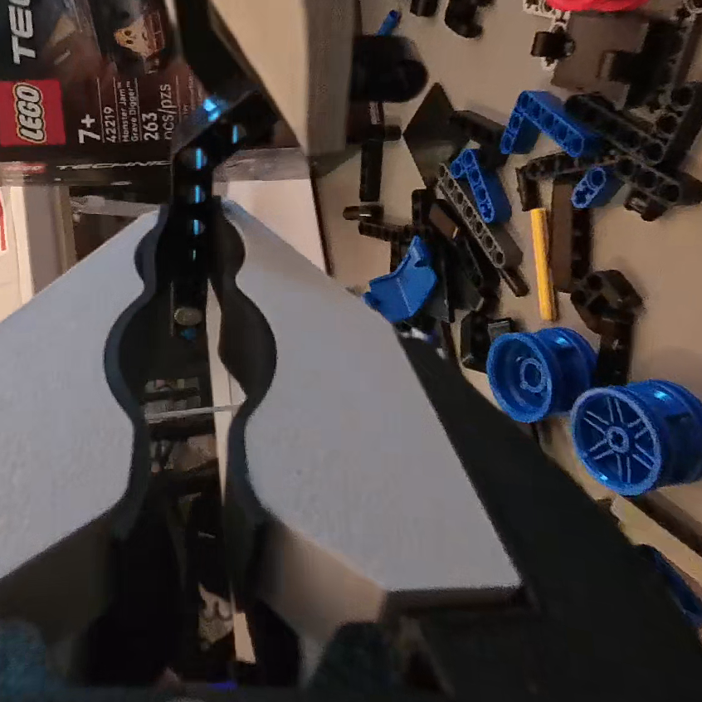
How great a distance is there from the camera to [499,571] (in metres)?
0.073

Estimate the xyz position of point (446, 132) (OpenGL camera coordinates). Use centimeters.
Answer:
(3.7, 9.3, -28.8)

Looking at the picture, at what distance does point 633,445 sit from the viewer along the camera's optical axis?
0.714ft

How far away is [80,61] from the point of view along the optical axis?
27.4 cm

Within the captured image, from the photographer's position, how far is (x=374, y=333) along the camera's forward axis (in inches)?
3.92

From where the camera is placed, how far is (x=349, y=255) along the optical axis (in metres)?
0.385

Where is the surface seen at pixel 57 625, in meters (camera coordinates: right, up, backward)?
(-0.031, -0.028, -0.068)

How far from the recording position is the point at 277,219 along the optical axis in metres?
0.464

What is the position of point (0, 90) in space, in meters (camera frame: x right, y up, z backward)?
(-0.154, 0.116, -0.260)

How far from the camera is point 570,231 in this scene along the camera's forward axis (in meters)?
0.237

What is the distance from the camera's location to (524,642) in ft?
0.222

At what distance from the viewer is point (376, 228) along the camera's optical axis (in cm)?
33.8
